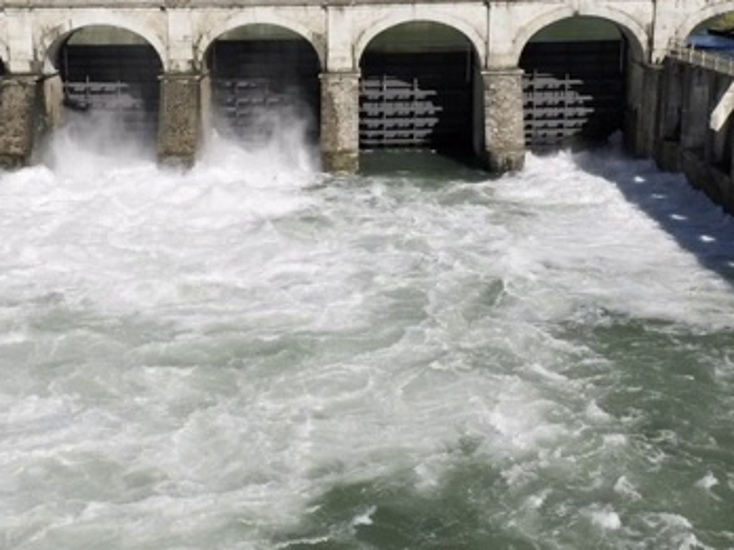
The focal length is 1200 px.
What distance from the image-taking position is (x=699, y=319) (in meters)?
27.4

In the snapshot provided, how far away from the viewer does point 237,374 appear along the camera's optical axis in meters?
24.2

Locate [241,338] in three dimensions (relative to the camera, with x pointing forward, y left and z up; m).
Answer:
(26.20, 2.75, -1.39)

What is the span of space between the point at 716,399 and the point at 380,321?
7.59 metres

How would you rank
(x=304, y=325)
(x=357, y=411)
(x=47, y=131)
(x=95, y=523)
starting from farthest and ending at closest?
(x=47, y=131) > (x=304, y=325) > (x=357, y=411) > (x=95, y=523)

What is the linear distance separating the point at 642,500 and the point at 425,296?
10540mm

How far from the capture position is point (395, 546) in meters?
18.1

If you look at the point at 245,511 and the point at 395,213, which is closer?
the point at 245,511

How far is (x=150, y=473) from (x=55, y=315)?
8956mm

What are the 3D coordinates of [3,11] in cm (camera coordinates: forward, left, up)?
(4302, 1322, 959)

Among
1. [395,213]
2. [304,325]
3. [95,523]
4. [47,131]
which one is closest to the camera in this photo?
[95,523]

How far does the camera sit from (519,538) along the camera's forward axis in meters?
18.2

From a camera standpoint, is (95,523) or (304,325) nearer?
(95,523)

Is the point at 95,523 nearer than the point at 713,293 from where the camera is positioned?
Yes

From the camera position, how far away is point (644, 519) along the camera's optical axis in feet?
61.5

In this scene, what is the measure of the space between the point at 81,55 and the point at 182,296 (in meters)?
21.4

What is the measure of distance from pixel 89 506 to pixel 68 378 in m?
5.63

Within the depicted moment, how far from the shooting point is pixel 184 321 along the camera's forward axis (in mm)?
27350

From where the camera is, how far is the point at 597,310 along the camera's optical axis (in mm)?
27896

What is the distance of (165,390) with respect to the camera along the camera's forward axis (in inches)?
922

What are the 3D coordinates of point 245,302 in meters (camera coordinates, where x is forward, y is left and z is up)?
(28.58, 2.90, -0.66)

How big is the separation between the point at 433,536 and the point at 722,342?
10.4 m

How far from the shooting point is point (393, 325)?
88.2 feet
